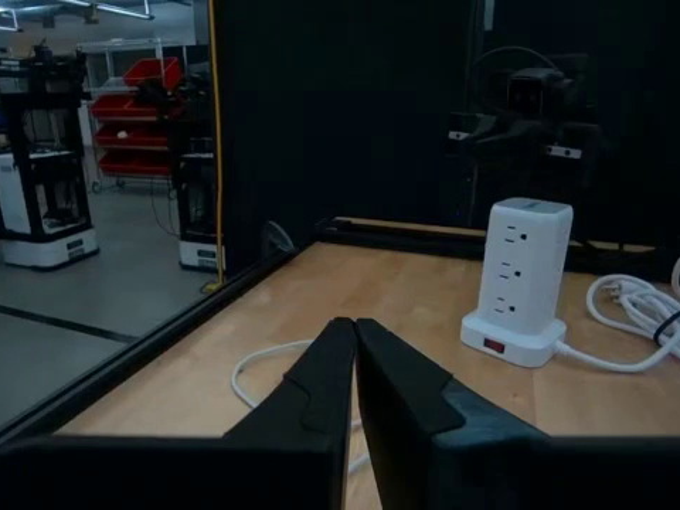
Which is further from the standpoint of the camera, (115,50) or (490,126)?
(115,50)

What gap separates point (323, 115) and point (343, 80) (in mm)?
113

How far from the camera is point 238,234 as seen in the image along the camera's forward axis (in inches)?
62.63

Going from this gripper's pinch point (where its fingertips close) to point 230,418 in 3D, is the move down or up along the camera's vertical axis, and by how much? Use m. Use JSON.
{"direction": "down", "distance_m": 0.112}

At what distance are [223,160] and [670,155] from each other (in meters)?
1.22

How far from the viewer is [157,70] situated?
157.21 inches

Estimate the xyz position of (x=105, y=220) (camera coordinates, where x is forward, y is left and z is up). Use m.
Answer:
(3.903, 2.071, 0.307)

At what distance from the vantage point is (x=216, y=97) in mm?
1486

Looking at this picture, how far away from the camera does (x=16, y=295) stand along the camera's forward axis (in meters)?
2.44

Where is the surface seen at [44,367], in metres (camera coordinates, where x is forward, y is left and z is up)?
(1.797, 1.222, -0.466)

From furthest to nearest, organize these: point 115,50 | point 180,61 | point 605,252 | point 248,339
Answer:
point 115,50
point 180,61
point 605,252
point 248,339

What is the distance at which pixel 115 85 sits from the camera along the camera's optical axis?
4.33 meters

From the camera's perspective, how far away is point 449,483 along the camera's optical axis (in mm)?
53

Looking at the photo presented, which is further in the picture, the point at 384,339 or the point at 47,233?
the point at 47,233

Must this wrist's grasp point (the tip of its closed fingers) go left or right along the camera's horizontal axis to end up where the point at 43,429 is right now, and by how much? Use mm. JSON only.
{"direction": "left", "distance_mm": 227}

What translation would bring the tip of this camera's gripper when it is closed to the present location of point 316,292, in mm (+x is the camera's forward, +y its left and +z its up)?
(490, 33, -29)

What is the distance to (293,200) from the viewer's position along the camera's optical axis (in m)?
1.47

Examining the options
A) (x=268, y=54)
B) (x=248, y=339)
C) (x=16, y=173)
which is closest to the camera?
(x=248, y=339)

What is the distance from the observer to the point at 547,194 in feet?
1.80

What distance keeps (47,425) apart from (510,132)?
52.3cm

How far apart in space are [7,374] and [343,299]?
1.83 metres

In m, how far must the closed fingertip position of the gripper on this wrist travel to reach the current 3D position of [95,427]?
0.33

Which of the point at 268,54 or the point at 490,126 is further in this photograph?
the point at 268,54

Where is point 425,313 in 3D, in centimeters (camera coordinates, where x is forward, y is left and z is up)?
(54.9, -10.0, -6.9)

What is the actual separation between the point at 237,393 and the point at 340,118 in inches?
42.40

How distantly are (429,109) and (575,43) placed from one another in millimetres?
350

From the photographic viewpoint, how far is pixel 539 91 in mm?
512
